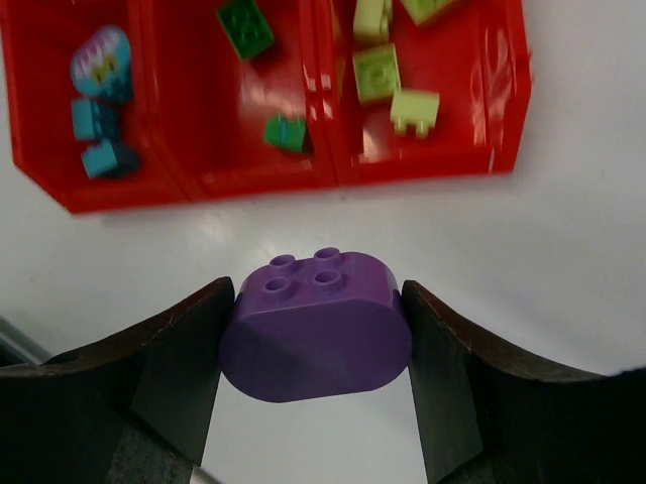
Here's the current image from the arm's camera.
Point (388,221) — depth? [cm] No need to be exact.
32
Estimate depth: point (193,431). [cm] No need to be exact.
11
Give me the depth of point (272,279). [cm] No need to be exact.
13
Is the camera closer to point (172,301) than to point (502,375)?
no
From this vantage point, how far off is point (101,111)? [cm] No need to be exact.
34
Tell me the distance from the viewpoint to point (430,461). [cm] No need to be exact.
10
